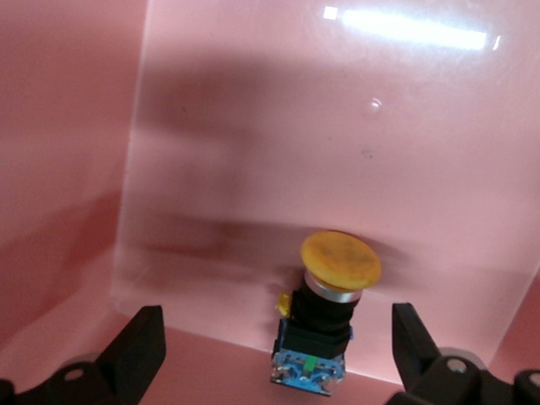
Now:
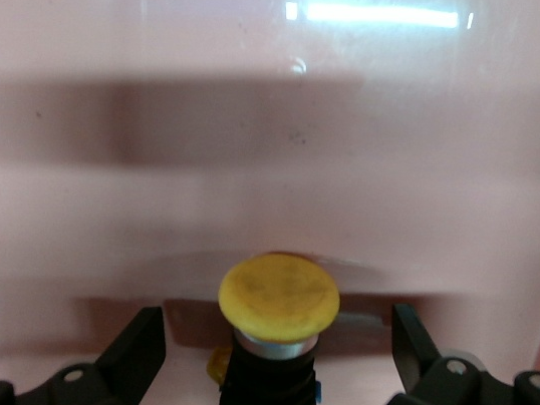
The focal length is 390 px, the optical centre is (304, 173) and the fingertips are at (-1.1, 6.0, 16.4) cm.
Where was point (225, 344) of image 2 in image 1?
[287, 291]
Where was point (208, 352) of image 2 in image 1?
[273, 296]
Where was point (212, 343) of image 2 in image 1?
[277, 289]
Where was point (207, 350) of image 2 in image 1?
[272, 294]
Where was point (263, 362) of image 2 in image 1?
[328, 302]
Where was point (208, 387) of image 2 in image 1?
[268, 323]
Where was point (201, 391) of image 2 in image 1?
[262, 325]
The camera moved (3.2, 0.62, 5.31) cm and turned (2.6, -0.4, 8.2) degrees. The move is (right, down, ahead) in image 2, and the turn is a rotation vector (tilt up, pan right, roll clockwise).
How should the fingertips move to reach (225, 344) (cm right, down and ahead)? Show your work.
In image 1: (287, 291)
Lens distortion: small
With the camera's turn undone = (287, 291) rotated by (-2.6, 0.4, -8.2) degrees = (308, 312)
Shift in x = 308 − 225 = 83 px
Pixels from centre = 308 − 304 = 4 px
Depth = (focal length × move right − pixels from centre × move ahead) ÷ shift = (390 × 3.2 − 4 × 5.31) ÷ 83 = (1248 − 21.24) ÷ 83 = 1226.76 ÷ 83 = 14.8 cm
Right of the camera = (x − centre x) × depth ÷ focal length = (225 − 304) × 14.8 ÷ 390 = -3.0 cm
Down from the camera = (y − centre y) × depth ÷ focal length = (344 − 173) × 14.8 ÷ 390 = 6.5 cm
From the fingertips = (right, down, depth) − fingertips = (-3.0, 6.5, 14.8) − (-1.1, 6.0, 16.4) = (-1.9, 0.5, -1.6) cm
Between the fingers? yes
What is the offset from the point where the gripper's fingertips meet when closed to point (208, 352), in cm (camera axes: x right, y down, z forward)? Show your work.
In image 1: (273, 296)
Lens distortion: small
With the camera's turn undone = (273, 296) rotated by (-2.6, 0.4, -8.2) degrees = (295, 319)
Shift in x = 295 − 208 = 87 px
Pixels from centre = 295 − 304 = -9 px
Depth = (focal length × move right − pixels from centre × move ahead) ÷ shift = (390 × 3.2 − (-9) × 5.31) ÷ 87 = (1248 − (-47.79)) ÷ 87 = 1295.79 ÷ 87 = 14.9 cm
Right of the camera = (x − centre x) × depth ÷ focal length = (208 − 304) × 14.9 ÷ 390 = -3.7 cm
Down from the camera = (y − centre y) × depth ÷ focal length = (352 − 173) × 14.9 ÷ 390 = 6.8 cm
From the fingertips = (right, down, depth) − fingertips = (-3.7, 6.8, 14.9) − (-1.1, 6.0, 16.4) = (-2.6, 0.8, -1.5) cm
Between the fingers? maybe
